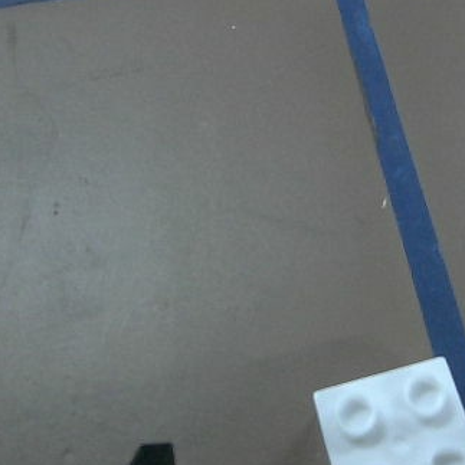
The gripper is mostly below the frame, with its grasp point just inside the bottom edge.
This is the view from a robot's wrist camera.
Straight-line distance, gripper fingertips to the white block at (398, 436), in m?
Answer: about 0.018 m
